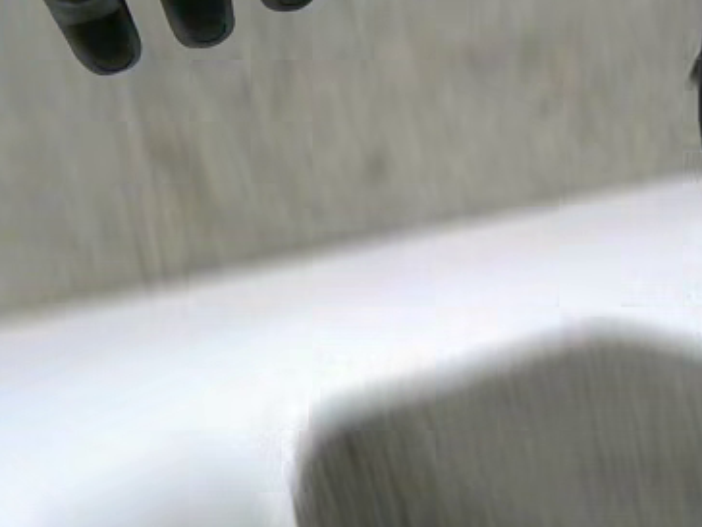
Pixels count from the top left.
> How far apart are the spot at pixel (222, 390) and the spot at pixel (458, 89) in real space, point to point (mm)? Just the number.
418
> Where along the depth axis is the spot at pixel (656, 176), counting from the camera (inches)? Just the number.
34.0
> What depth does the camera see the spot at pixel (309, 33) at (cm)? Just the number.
67.0
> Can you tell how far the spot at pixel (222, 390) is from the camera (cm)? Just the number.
44.9
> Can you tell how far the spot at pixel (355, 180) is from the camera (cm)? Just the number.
71.2
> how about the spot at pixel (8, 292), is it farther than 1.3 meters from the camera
nope
